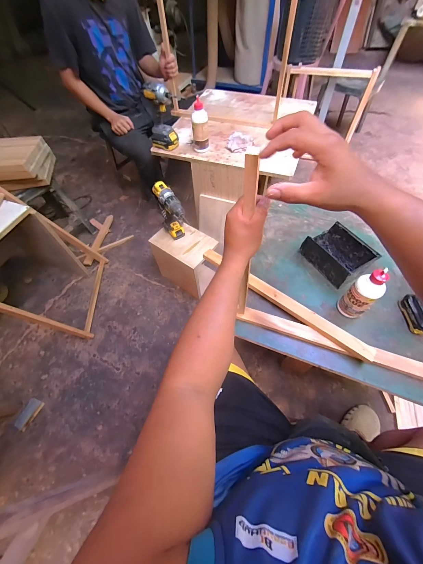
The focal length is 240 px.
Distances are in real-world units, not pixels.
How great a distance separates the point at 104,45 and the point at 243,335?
1.413 meters

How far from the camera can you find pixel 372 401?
980 millimetres

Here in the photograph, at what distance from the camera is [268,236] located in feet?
2.997

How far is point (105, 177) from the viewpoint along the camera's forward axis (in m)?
1.871

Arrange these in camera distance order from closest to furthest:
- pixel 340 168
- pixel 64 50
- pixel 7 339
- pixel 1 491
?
pixel 340 168 < pixel 1 491 < pixel 64 50 < pixel 7 339

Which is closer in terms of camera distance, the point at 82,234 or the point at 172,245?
the point at 172,245

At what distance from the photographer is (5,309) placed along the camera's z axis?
85.9 cm

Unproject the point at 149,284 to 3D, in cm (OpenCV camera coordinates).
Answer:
(-35.9, 1.3, 135.9)

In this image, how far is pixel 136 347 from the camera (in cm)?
116.2

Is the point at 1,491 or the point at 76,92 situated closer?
the point at 1,491

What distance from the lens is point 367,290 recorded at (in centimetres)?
61.1

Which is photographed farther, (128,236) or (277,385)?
(128,236)

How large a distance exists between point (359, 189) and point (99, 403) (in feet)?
3.954

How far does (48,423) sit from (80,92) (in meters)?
1.523

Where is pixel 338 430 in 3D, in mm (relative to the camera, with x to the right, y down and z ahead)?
(246, 286, 454)

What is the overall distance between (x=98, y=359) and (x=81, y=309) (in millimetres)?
311

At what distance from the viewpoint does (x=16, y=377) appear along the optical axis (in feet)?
3.629

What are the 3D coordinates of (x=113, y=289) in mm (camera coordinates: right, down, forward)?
(-559, 44, 1339)

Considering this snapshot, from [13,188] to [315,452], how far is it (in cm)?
152.1

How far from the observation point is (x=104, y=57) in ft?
3.581

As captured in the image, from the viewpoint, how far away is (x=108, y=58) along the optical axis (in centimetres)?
109.8

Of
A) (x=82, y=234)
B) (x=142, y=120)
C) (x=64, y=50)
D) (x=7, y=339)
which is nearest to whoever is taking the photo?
(x=64, y=50)

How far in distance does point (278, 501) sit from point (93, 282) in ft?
4.508
